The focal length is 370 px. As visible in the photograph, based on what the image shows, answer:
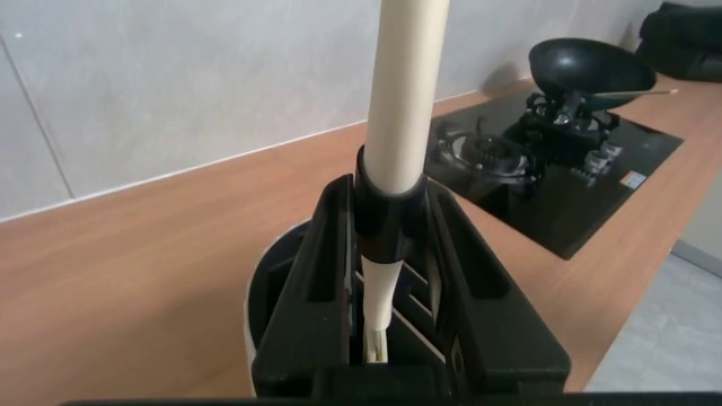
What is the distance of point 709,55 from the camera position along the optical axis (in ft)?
4.141

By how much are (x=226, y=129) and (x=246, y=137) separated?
4.1 centimetres

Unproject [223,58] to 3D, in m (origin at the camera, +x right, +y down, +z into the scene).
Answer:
(-0.192, -0.210, 0.518)

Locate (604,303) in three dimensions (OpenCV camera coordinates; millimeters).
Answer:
(319, 129, 469)

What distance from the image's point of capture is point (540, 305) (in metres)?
0.445

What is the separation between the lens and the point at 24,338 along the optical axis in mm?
324

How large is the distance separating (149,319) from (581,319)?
0.486m

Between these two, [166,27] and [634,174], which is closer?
[166,27]

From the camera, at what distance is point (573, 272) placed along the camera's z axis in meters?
0.508

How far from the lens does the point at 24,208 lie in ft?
1.476

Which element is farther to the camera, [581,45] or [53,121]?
[581,45]

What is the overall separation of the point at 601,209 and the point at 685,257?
149.8 centimetres

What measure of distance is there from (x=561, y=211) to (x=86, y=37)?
0.716 metres

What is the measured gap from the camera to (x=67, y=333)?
0.334 meters

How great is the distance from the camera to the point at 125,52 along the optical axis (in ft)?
1.427

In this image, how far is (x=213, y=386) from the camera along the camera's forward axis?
31.4 centimetres

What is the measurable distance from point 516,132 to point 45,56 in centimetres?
83.3

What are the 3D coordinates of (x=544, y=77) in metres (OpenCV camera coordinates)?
(0.453, -0.313, 0.886)

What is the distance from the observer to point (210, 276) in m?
0.409

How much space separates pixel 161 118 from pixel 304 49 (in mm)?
247

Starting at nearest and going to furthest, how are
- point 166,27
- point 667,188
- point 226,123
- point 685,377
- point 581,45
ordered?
point 166,27 < point 226,123 < point 667,188 < point 581,45 < point 685,377

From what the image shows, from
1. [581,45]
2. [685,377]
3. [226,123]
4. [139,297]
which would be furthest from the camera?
[685,377]

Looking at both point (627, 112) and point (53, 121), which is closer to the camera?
point (53, 121)
